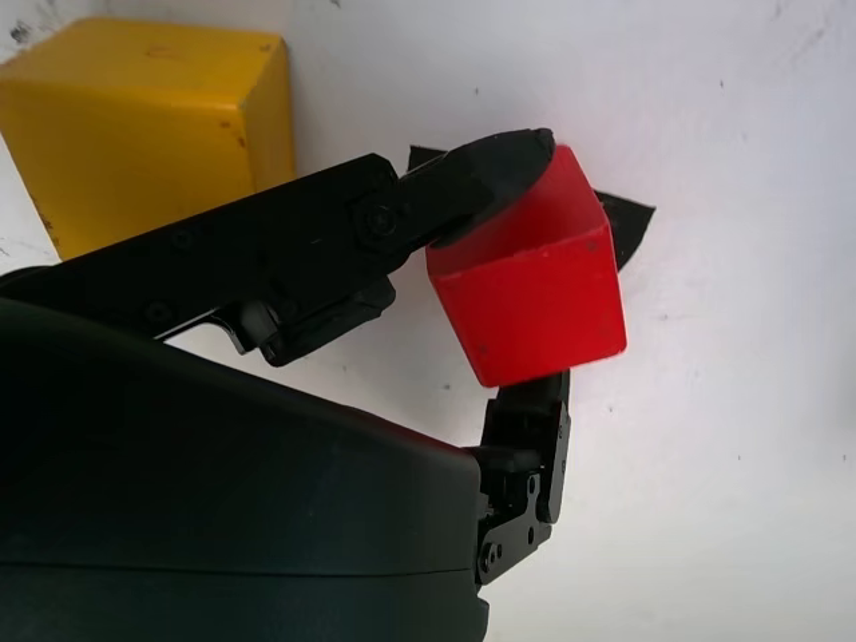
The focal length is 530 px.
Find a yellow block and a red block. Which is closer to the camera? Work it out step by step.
Yellow block: at (138, 126), depth: about 10.6 cm
Red block: at (527, 286), depth: about 13.3 cm
Depths: 10.6 < 13.3
Closer: yellow block
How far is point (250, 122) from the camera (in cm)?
11.1
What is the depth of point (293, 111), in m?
0.15
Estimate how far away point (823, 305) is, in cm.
21.8
